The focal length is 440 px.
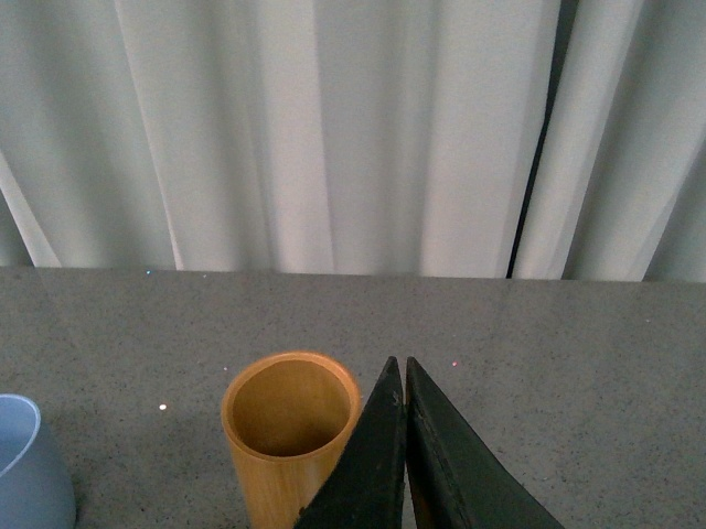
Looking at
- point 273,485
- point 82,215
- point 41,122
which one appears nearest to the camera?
point 273,485

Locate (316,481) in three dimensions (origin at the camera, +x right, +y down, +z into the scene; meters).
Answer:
(-0.020, 0.112, 0.231)

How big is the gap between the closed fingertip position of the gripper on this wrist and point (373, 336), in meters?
0.397

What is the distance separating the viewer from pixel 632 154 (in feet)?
1.689

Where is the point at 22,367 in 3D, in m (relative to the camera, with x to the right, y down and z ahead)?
(-0.346, 0.102, 0.454)

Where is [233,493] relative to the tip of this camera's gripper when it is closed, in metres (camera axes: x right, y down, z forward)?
(-0.101, 0.150, 0.237)

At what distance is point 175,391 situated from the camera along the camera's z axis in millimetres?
424

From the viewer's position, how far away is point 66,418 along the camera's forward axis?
0.399 m

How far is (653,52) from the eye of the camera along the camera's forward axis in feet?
1.515

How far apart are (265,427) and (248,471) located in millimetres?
58

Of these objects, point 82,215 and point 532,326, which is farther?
point 82,215

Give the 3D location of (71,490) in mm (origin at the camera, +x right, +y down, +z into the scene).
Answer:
(-201, 157, 309)

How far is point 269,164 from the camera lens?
0.526 meters

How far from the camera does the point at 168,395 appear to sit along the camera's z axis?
422 millimetres

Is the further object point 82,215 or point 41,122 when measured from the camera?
point 82,215

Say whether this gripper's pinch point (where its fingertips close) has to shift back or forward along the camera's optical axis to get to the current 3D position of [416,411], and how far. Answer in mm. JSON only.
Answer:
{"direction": "back", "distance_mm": 20}

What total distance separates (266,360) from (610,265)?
0.508 meters

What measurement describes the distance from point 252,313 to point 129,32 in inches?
12.50

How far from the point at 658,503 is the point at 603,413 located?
3.26 inches

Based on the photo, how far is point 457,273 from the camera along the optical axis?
0.598 metres

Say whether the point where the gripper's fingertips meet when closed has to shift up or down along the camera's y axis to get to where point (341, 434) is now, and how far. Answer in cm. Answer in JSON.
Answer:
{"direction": "down", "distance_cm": 6.4}

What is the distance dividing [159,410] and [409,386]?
15.22 inches

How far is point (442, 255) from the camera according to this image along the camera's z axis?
583 millimetres

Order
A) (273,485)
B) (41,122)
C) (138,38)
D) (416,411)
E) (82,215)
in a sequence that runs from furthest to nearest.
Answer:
(82,215) → (41,122) → (138,38) → (273,485) → (416,411)

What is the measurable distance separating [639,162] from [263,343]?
1.587 ft

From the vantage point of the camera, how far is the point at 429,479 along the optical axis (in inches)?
2.67

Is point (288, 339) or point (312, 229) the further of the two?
point (312, 229)
